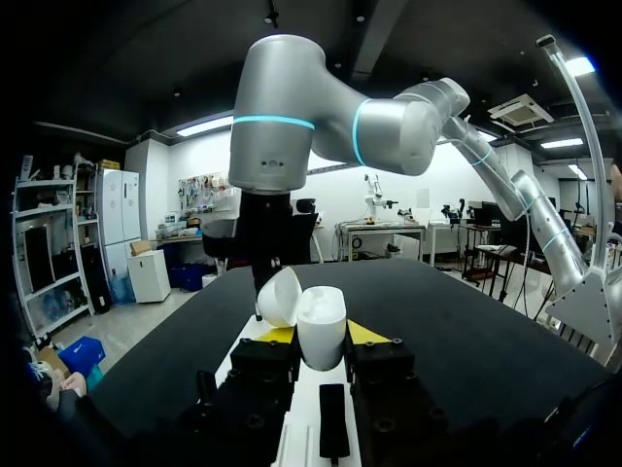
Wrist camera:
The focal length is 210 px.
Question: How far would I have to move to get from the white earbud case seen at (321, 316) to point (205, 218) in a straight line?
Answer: 3521 millimetres

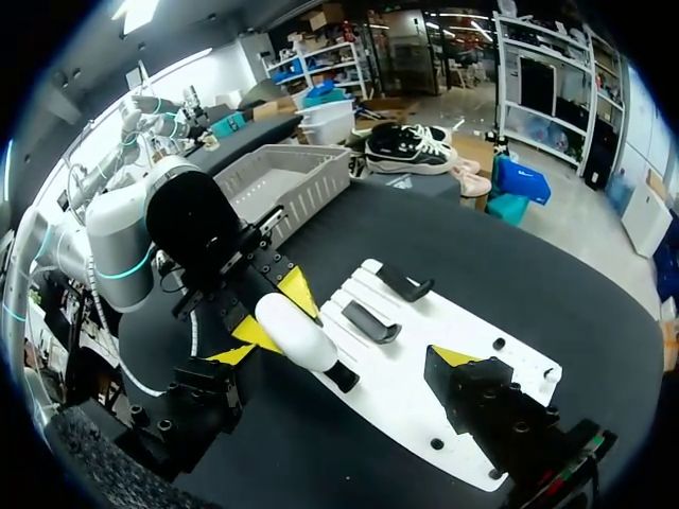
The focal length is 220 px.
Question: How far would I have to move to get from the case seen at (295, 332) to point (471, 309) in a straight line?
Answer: 216 millimetres

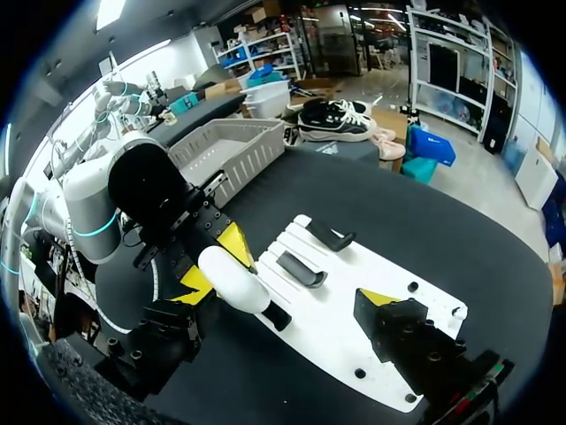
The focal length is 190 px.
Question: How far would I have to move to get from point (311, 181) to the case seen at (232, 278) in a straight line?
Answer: 284 millimetres

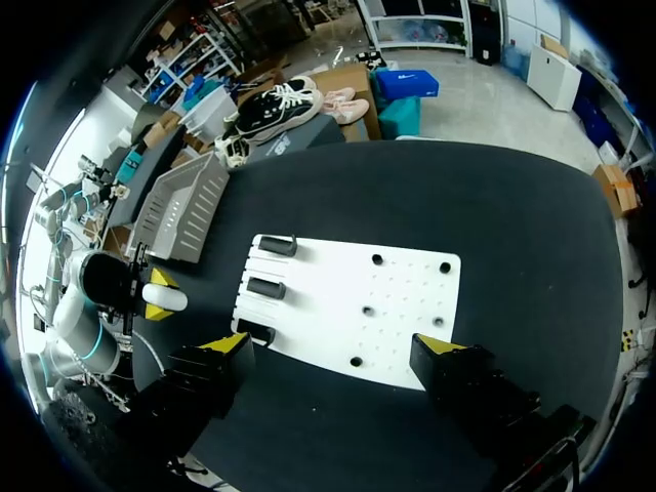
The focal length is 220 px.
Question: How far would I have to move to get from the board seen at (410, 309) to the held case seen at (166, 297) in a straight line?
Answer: 267 millimetres

